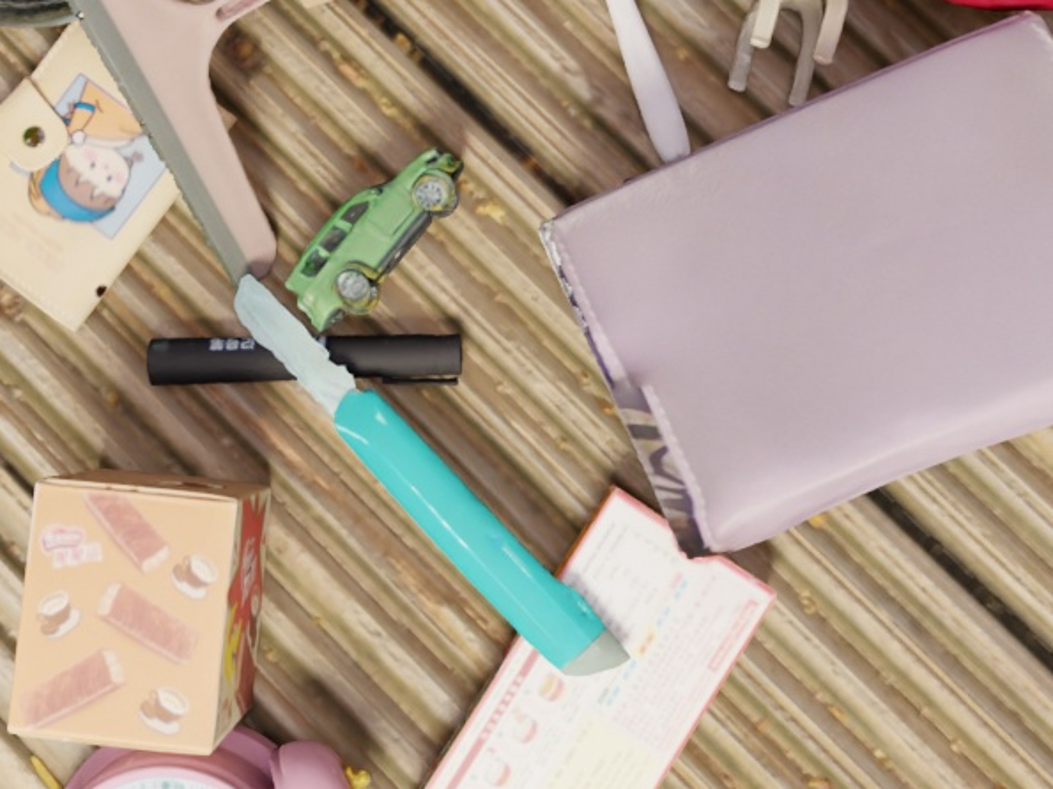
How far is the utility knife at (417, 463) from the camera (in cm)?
65.0
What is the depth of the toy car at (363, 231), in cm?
66.8
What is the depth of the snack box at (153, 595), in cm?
63.5
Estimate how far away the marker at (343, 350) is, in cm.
67.8
